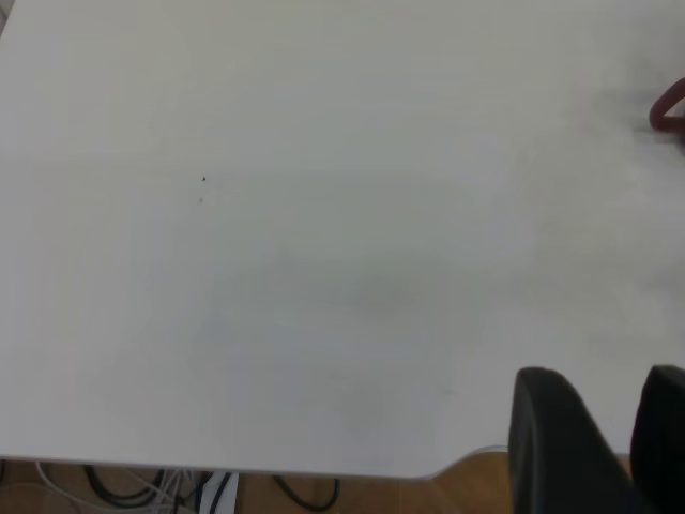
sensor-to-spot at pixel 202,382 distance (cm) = 48.2
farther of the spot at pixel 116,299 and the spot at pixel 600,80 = spot at pixel 600,80
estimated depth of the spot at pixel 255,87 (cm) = 60.2
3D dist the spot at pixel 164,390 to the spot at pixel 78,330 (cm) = 8.6
